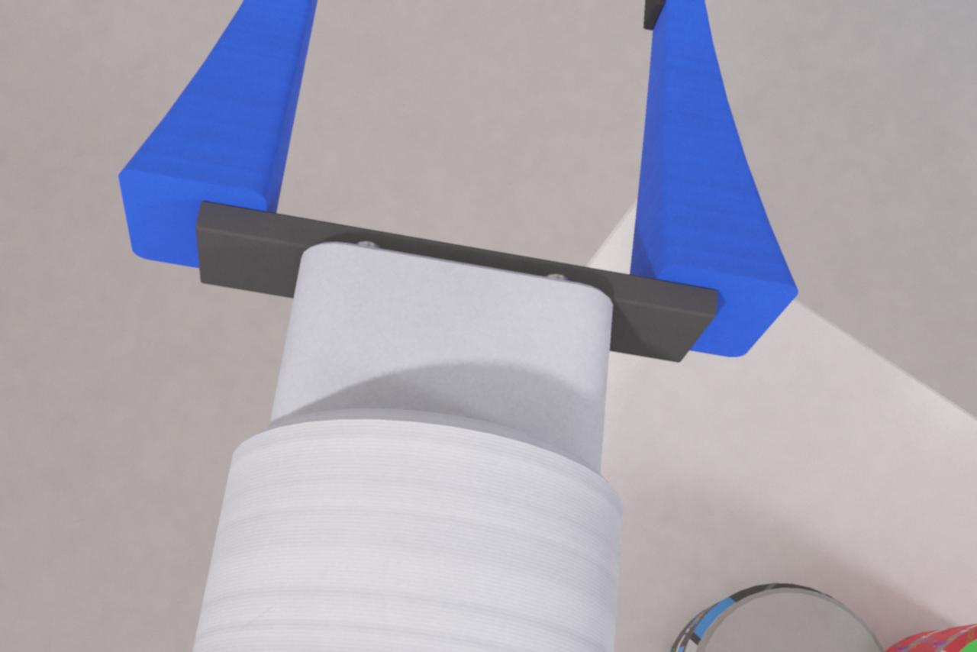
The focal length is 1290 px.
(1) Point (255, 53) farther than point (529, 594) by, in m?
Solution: 0.055 m
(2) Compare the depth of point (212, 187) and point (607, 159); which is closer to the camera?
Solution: point (212, 187)
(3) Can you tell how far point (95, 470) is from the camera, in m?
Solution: 1.508 m
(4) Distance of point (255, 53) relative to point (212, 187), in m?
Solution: 0.033 m
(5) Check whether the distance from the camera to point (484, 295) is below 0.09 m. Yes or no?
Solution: no
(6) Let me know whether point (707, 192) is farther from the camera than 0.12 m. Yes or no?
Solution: yes
